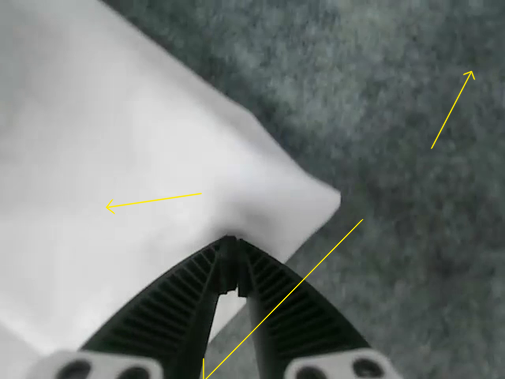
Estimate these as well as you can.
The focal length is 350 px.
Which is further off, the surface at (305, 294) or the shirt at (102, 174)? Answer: shirt at (102, 174)
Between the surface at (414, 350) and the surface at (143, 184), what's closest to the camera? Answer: surface at (143, 184)
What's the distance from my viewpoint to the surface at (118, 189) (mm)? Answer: 127
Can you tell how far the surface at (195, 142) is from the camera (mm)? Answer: 124
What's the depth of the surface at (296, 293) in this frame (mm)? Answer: 100
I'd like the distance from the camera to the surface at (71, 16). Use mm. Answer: 112
